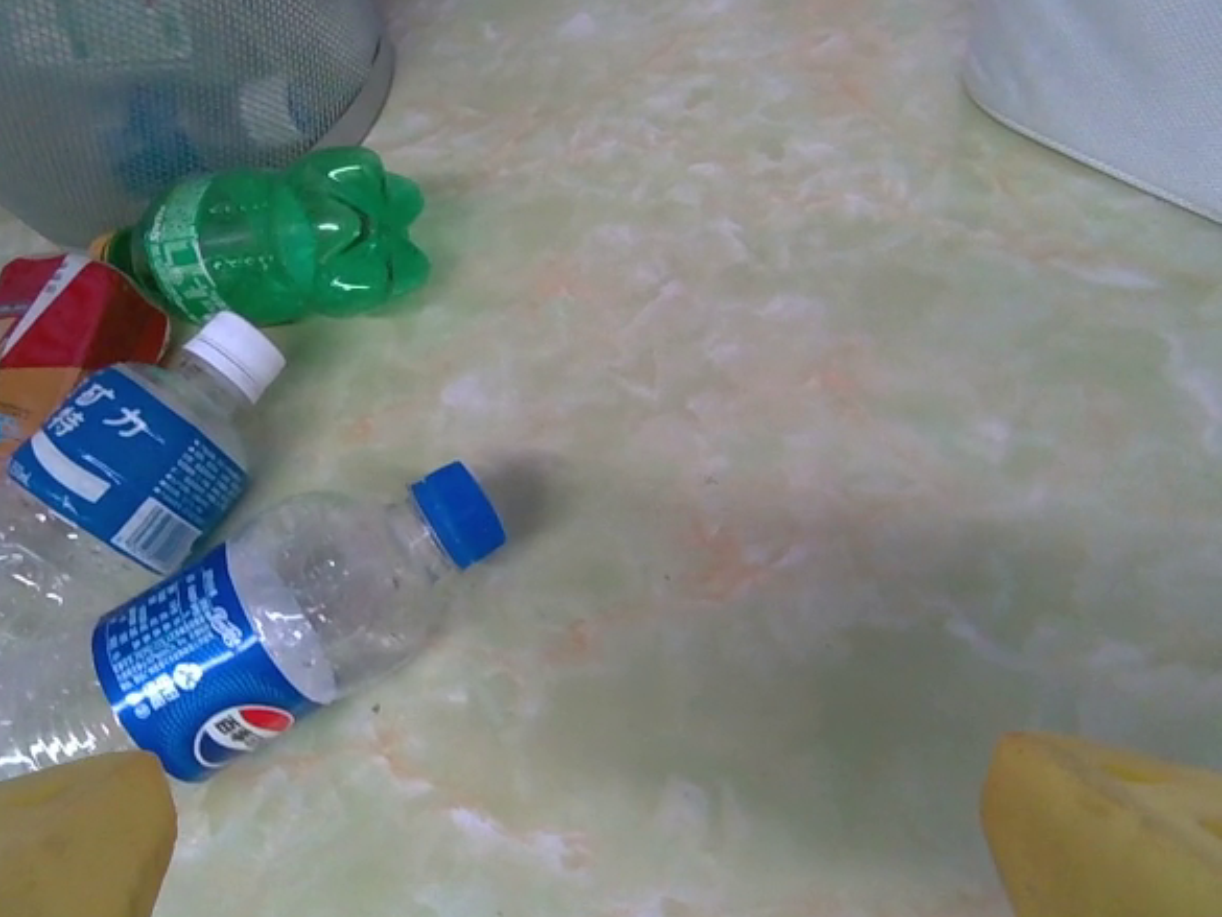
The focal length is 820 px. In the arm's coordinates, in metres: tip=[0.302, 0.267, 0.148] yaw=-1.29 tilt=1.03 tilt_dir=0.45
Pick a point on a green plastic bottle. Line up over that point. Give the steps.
Green plastic bottle: at (306, 239)
Spot straight below the gripper: (727, 892)
Error right in the image ≈ -0.118 m
Error up in the image ≈ 0.211 m
Image right, in the arm's axes = (cos(yaw), sin(yaw)) = (cos(-1.29), sin(-1.29)) = (0.277, -0.961)
Image up, in the arm's axes = (-sin(yaw), cos(yaw)) = (0.961, 0.277)
Move = error right * image right + error up * image up = -0.118 * (0.277, -0.961) + 0.211 * (0.961, 0.277) = (0.170, 0.172) m
Target = tip + move = (0.302, 0.267) + (0.170, 0.172) = (0.472, 0.439) m
Distance to move = sqrt(0.170^2 + 0.172^2) = 0.242 m
Lined up already (within 0.02 m)? 0.242 >= 0.02, so no
